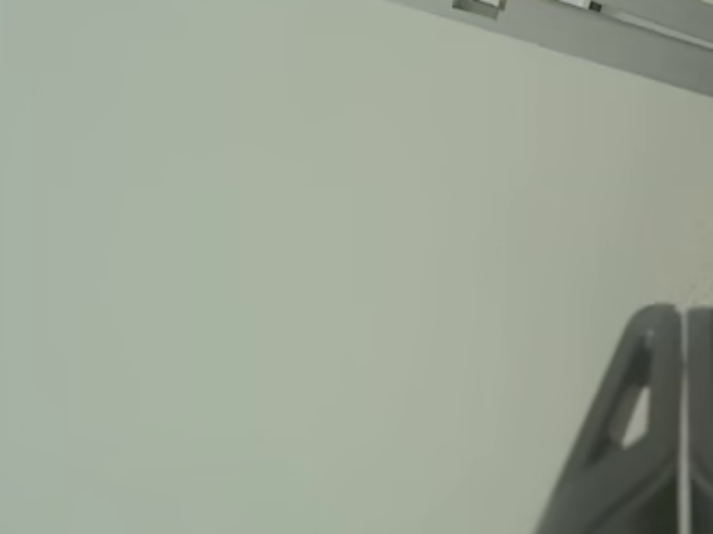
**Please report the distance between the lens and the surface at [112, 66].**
Maybe 806 mm.

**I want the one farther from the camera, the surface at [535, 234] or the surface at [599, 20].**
The surface at [535, 234], by depth.

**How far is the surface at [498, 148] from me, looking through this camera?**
It's 784 mm away.

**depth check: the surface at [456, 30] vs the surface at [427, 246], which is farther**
The surface at [427, 246] is the more distant one.

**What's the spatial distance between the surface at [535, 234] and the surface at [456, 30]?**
Close to 203 mm.

